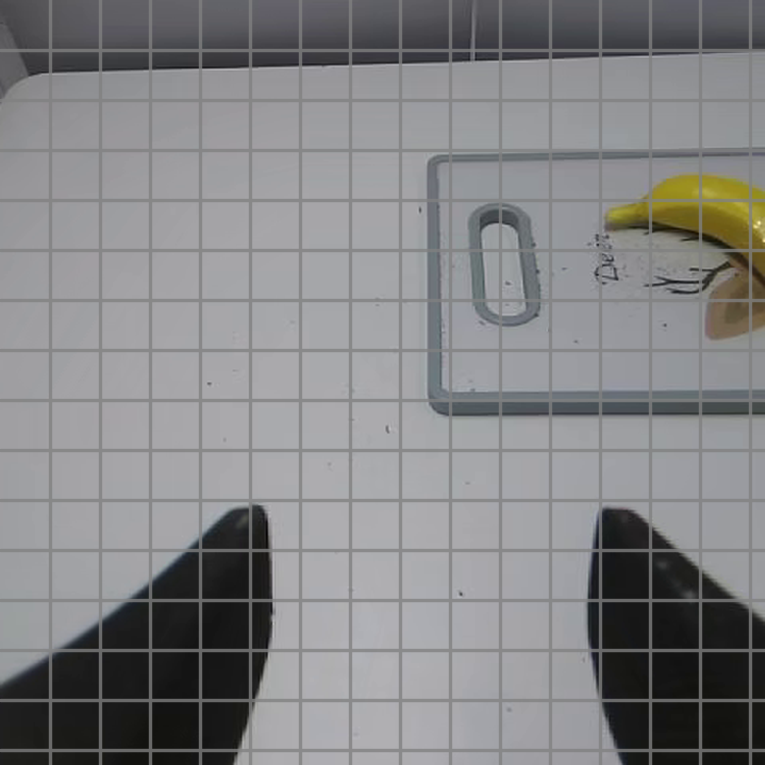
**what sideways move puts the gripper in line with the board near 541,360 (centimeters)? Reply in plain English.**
To line the gripper up with the board near 541,360, it needs to move 6.5cm right.

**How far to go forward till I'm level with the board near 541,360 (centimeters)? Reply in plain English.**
Along the gripper's pointing direction, the board near 541,360 lies ahead of the fingertips by 30.5cm.

